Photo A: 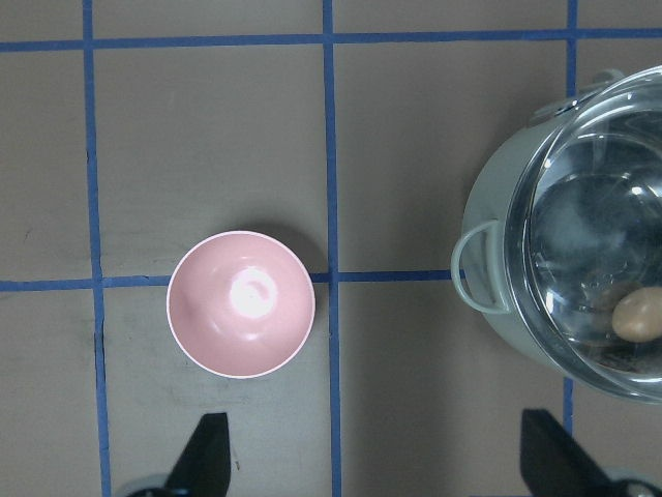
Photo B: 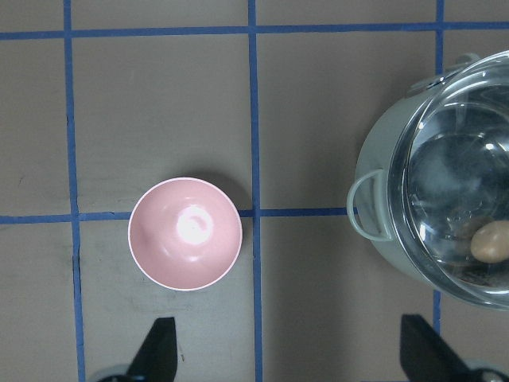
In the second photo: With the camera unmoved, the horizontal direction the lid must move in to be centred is left.
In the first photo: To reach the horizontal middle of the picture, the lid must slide left.
